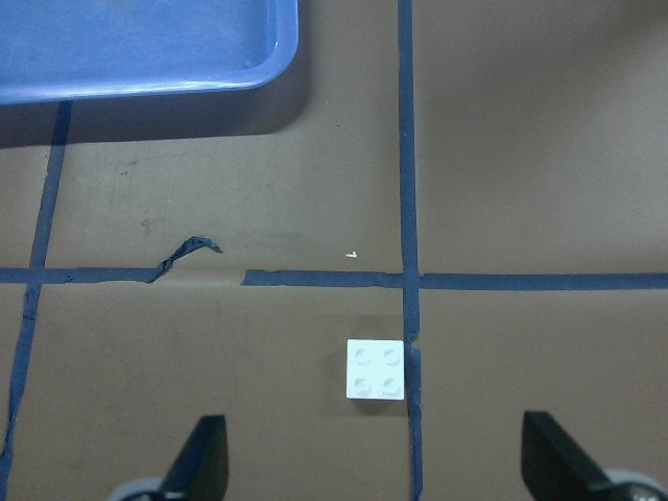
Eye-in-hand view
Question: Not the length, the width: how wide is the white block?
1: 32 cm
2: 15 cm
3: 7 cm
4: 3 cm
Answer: 4

